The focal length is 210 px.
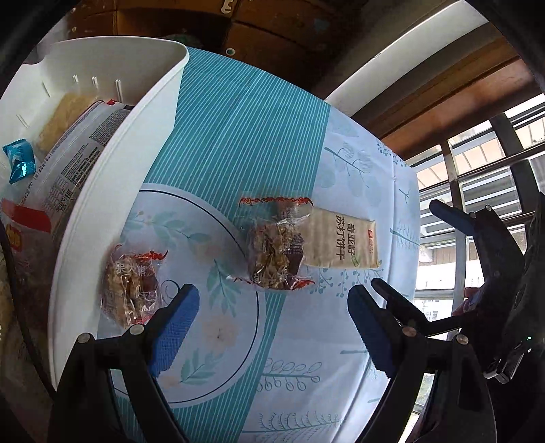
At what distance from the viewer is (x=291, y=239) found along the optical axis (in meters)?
0.16

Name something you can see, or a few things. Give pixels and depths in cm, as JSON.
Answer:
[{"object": "blue-and-white patterned tablecloth", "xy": [238, 136], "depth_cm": 19.3}, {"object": "beige cracker packet", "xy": [341, 240], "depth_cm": 19.9}, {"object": "white plastic bin", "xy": [129, 143], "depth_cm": 9.3}]

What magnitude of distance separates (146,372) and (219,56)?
32.2 centimetres

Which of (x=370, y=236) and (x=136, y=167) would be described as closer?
(x=136, y=167)

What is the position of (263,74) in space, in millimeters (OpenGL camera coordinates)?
(-10, 207, -222)

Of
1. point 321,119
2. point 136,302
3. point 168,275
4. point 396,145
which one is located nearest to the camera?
point 136,302

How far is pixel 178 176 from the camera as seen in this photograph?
0.542 ft

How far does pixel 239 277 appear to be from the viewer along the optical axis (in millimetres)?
171

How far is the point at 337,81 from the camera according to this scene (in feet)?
1.27

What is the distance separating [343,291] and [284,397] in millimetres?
130

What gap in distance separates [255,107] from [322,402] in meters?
0.35

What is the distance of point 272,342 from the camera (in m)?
0.17

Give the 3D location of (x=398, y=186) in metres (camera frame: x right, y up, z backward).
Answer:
(0.199, 0.070, -0.279)

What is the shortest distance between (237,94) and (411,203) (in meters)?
0.31

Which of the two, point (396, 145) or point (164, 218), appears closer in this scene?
point (164, 218)

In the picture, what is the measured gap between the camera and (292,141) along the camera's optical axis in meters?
0.22

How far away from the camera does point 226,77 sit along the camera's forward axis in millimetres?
201

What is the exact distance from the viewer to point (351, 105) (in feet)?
1.46
